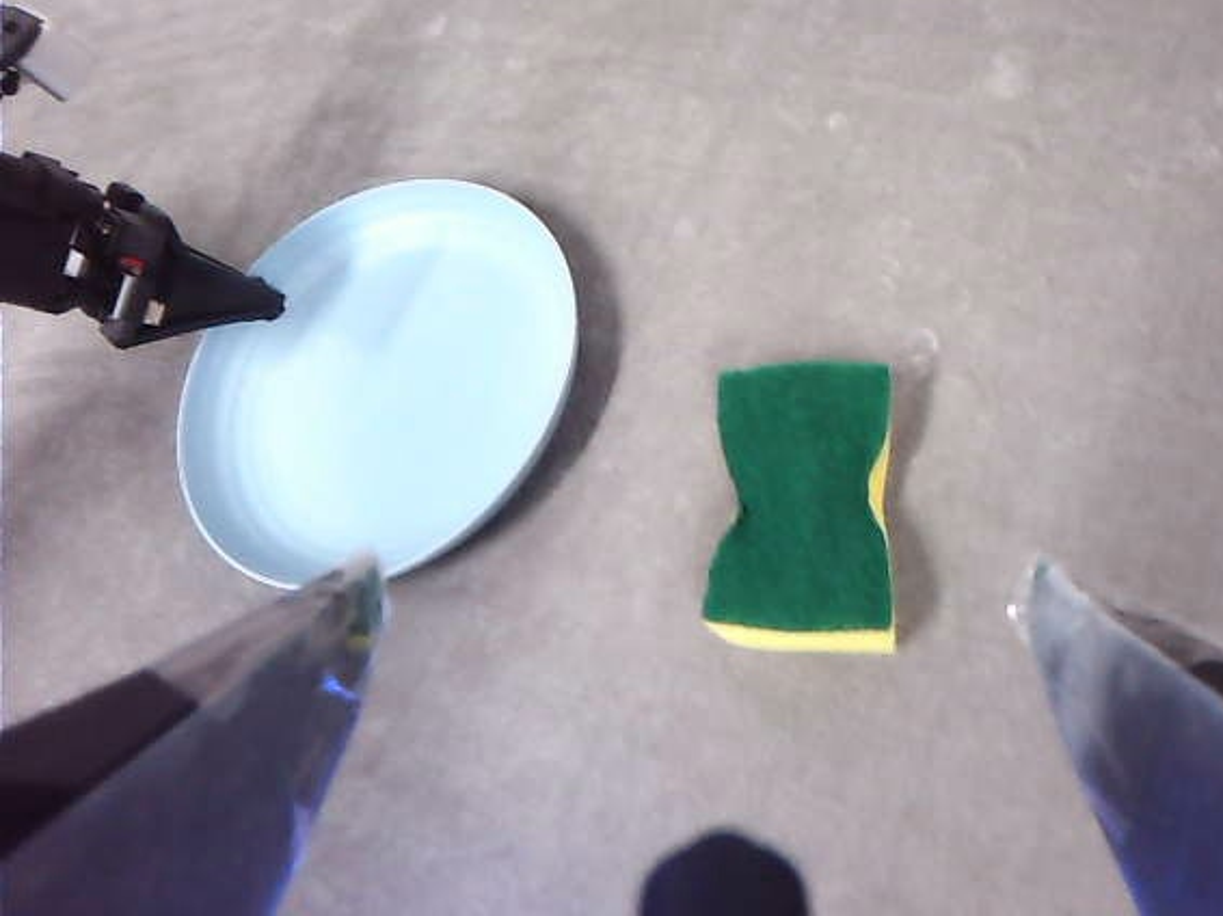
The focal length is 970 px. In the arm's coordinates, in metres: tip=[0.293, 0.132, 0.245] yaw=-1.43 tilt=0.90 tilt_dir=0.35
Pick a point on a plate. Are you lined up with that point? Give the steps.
Plate: pixel (372, 420)
Spot straight below the gripper: (877, 793)
Offset right in the image ≈ -0.218 m
Offset up in the image ≈ 0.164 m
Image right, in the arm's axes = (cos(yaw), sin(yaw)) = (cos(-1.43), sin(-1.43)) = (0.140, -0.990)
Image up, in the arm's axes = (-sin(yaw), cos(yaw)) = (0.990, 0.140)
Move = offset right × image right + offset up × image up = -0.218 × (0.140, -0.990) + 0.164 × (0.990, 0.140) = (0.132, 0.239) m
Goal = tip + move = (0.293, 0.132) + (0.132, 0.239) = (0.425, 0.371) m
Distance to move = √(0.132² + 0.239²) = 0.273 m
Lined up (within 0.02 m)? 0.273 ≥ 0.02, so no
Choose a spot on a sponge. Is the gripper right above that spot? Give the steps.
Sponge: pixel (800, 571)
Spot straight below the gripper: (877, 793)
Offset right in the image ≈ -0.018 m
Offset up in the image ≈ 0.066 m
Image right, in the arm's axes = (cos(yaw), sin(yaw)) = (cos(-1.43), sin(-1.43)) = (0.140, -0.990)
Image up, in the arm's axes = (-sin(yaw), cos(yaw)) = (0.990, 0.140)
Move = offset right × image right + offset up × image up = -0.018 × (0.140, -0.990) + 0.066 × (0.990, 0.140) = (0.063, 0.027) m
Goal = tip + move = (0.293, 0.132) + (0.063, 0.027) = (0.356, 0.159) m
Distance to move = √(0.063² + 0.027²) = 0.069 m
Lined up (within 0.02 m)? 0.069 ≥ 0.02, so no
